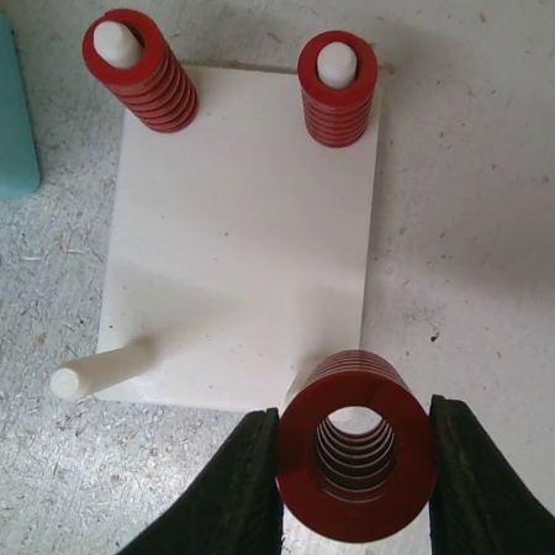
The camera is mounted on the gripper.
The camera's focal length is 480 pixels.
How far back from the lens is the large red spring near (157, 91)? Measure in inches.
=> 7 in.
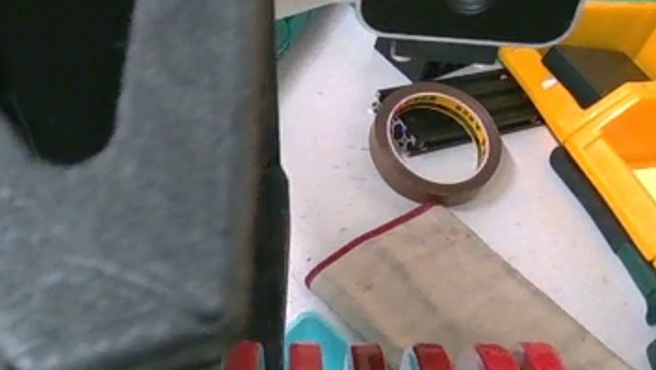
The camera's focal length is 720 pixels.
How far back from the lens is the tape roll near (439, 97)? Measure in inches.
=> 22 in.
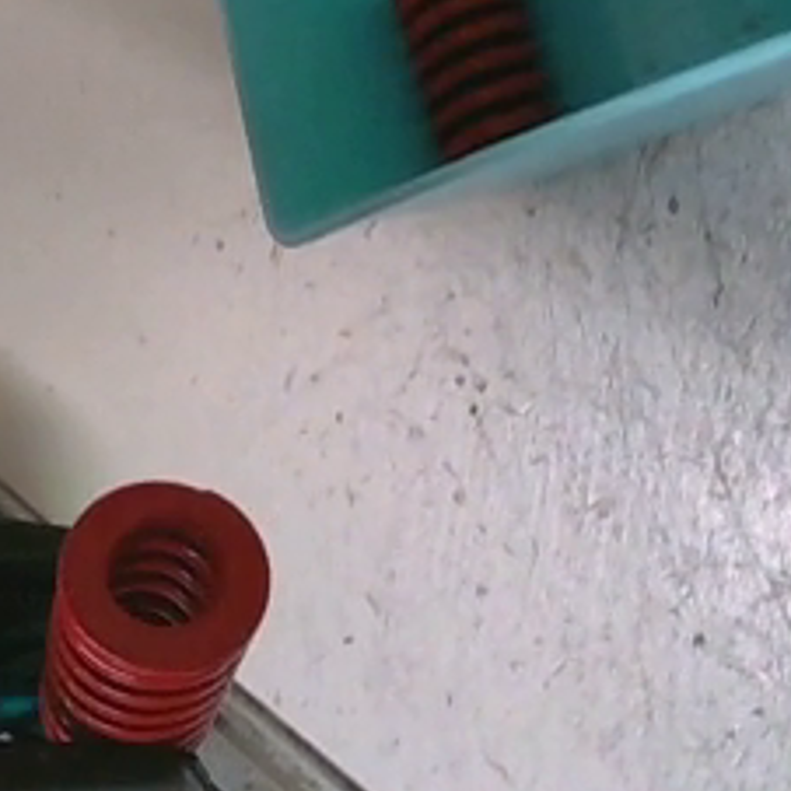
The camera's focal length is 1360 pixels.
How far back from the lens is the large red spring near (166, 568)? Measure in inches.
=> 8 in.
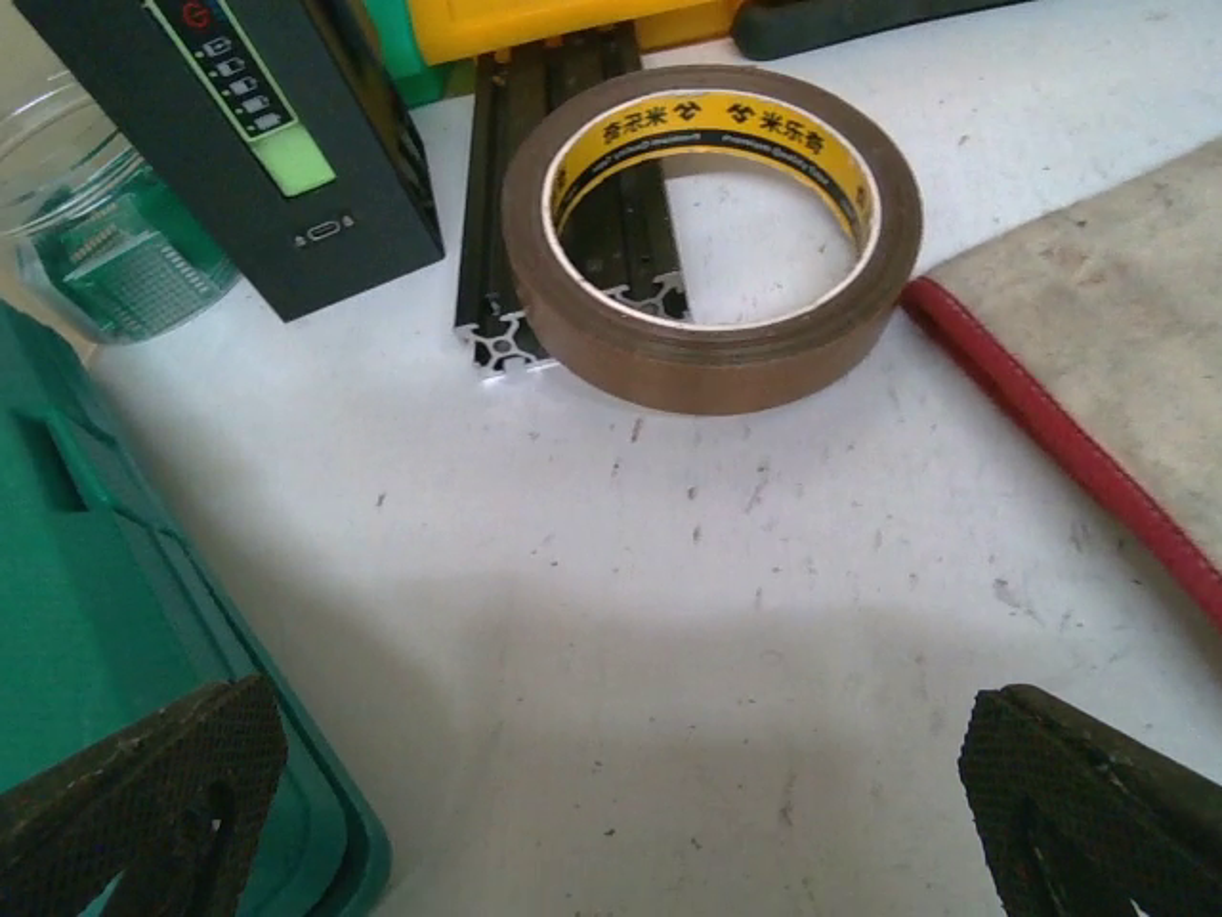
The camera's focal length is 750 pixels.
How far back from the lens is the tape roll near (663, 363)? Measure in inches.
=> 6 in.
